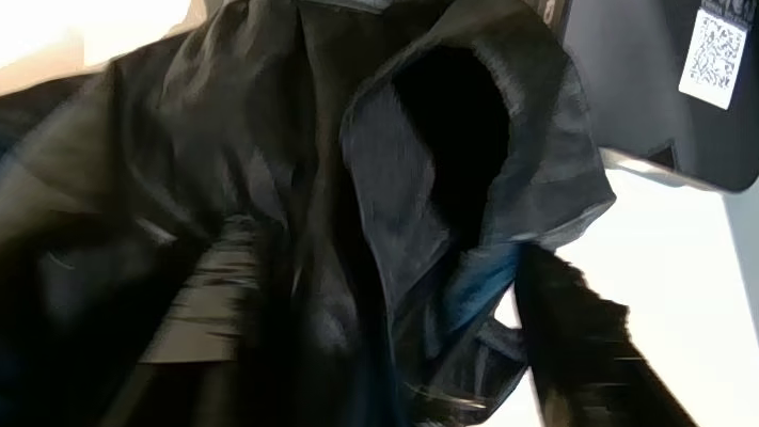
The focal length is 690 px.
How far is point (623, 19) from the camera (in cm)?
19.7
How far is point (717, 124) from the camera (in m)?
0.22
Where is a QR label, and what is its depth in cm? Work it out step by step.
Position in the image: (720, 38)
Edges: (703, 99), (723, 19)
Size in the image = √((723 - 703)² + (99 - 19)²) = 82 px
Real size ≈ 2.5 cm
Distance from the camera = focal length · real size / size in the image = 690 · 2.5 / 82 = 21.0 cm
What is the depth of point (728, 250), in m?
0.30
